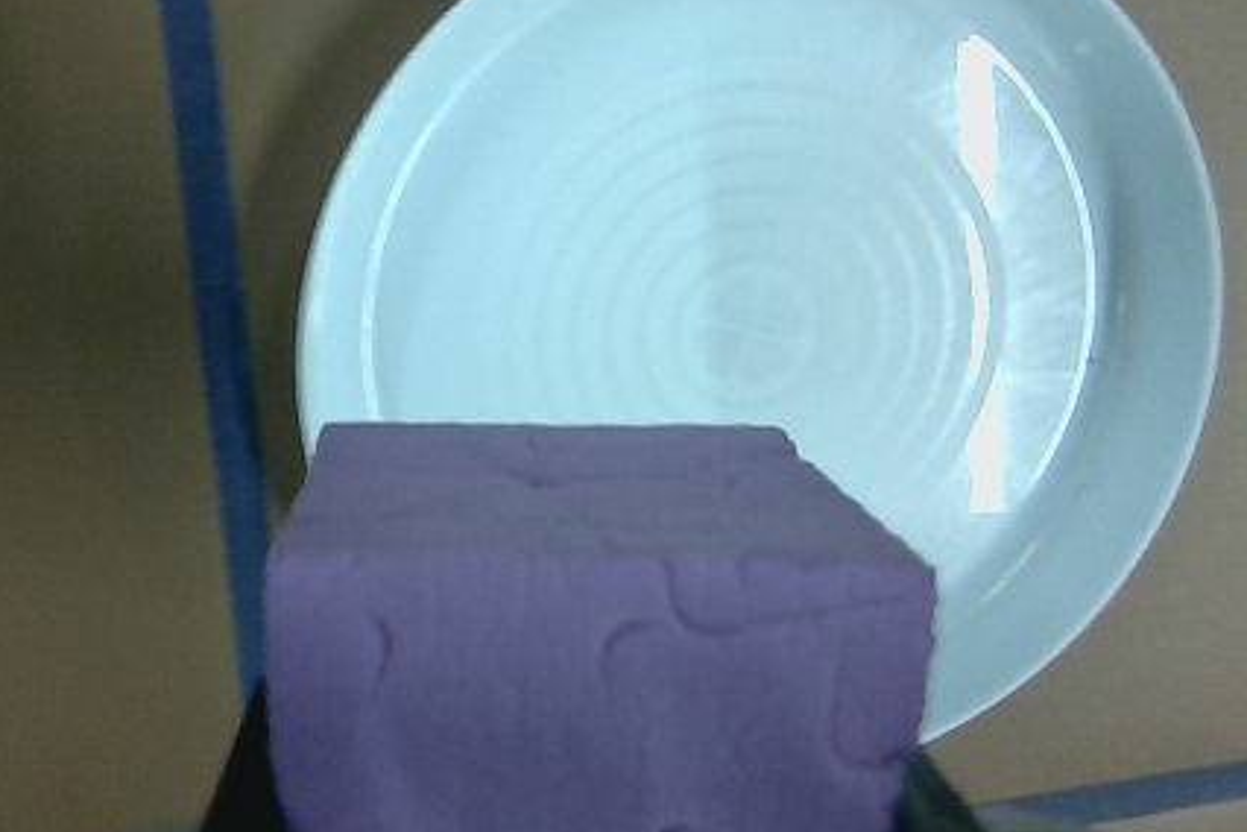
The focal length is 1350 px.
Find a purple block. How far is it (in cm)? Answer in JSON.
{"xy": [592, 686], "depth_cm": 12.2}
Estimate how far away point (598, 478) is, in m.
0.142
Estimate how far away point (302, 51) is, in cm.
26.8
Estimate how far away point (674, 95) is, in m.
0.272
